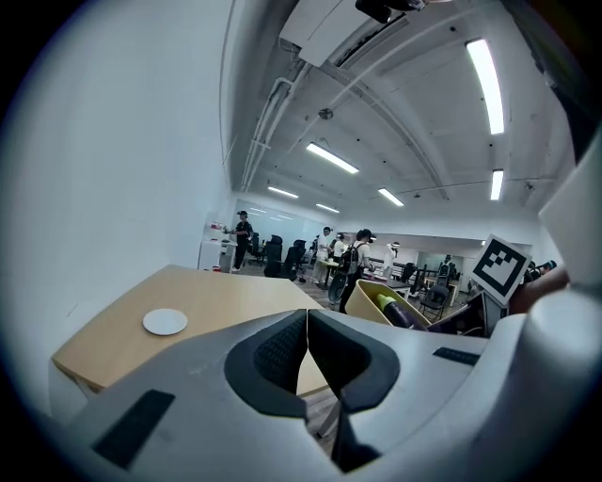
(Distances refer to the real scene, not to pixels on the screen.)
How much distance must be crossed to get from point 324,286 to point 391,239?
10.892 feet

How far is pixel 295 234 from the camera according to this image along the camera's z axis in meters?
5.397

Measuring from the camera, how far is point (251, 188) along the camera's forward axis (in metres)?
4.848

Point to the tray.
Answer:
(369, 306)

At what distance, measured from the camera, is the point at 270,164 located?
14.427 ft

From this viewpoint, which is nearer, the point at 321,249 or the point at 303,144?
the point at 303,144

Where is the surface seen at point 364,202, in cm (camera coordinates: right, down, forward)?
(248.1, -155.6, 538.9)

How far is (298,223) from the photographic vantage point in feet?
17.710

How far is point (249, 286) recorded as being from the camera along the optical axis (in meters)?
0.885

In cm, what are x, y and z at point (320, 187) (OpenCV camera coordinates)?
(67.5, -212.2, 540.6)

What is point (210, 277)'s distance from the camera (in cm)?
85.8

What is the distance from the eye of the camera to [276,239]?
2.717 m

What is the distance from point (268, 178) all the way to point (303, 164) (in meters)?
1.565

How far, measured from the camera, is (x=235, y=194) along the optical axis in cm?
469.2

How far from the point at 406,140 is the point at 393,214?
3.163 m

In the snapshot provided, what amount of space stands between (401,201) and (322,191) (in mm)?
2982

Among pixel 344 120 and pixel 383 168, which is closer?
pixel 344 120

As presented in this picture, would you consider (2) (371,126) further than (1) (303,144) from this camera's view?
No
